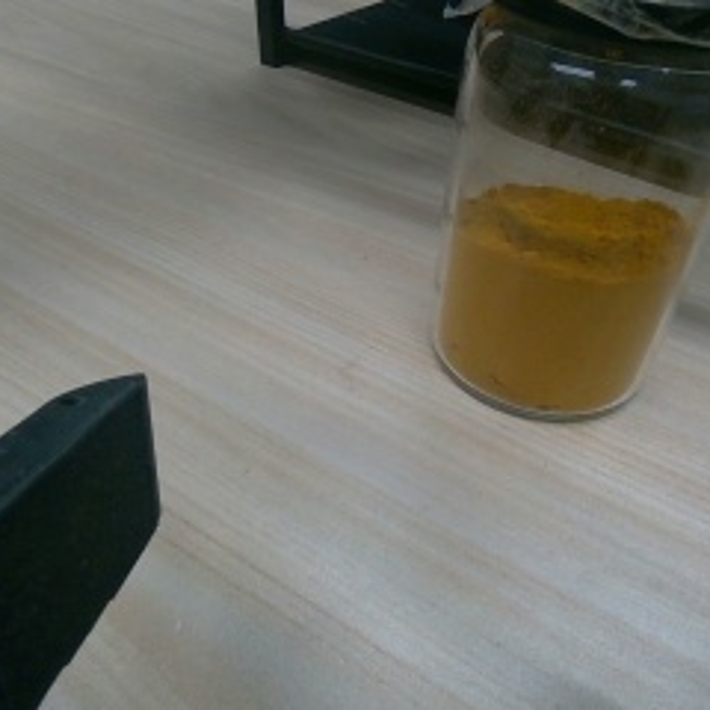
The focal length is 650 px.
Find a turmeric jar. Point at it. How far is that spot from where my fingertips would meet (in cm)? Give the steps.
Where the fingertips would meet: pixel (449, 392), depth: about 11.2 cm
Turmeric jar: pixel (610, 107), depth: about 11.0 cm
Ahead = object depth - fingertip depth = 11.0 - 11.2 = -0.2 cm
Right of the fingertips: about 2.8 cm
Down from the fingertips: about -4.9 cm
Straight-line distance = sqrt(ahead^2 + right^2 + down^2) = sqrt((-0.2)^2 + 2.8^2 + (-4.9)^2) = 5.6 cm
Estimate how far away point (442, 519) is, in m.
0.134
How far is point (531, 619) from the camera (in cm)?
11.9
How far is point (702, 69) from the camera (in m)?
0.105
